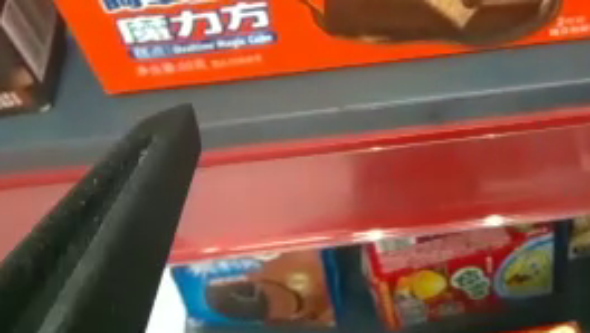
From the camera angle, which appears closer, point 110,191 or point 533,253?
point 110,191

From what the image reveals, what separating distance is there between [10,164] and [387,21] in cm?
14.2

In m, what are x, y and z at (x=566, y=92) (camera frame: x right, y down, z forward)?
(0.093, -0.026, 0.240)

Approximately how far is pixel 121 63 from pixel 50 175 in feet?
0.151

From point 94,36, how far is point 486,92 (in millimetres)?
133

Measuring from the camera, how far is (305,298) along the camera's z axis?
0.667m

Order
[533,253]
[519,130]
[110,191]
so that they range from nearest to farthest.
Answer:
[110,191]
[519,130]
[533,253]

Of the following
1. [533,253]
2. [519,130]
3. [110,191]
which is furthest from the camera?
[533,253]

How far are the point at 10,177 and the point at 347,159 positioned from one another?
0.388 ft

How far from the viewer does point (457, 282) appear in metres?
0.616

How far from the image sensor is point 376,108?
25.3cm

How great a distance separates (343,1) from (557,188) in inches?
3.90

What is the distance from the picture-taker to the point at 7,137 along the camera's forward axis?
0.920ft

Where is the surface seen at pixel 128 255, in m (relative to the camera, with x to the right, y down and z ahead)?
(-0.022, 0.012, 0.105)

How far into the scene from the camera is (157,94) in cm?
27.8

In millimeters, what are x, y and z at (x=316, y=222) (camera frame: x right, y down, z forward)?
(9, 20, 265)

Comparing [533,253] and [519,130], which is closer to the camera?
[519,130]

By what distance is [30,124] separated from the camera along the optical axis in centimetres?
28.3

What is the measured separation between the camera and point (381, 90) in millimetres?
256

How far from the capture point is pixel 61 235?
100 millimetres

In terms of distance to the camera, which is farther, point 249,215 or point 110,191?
point 249,215

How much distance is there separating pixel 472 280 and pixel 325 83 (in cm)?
39.9

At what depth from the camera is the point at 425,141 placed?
0.814ft
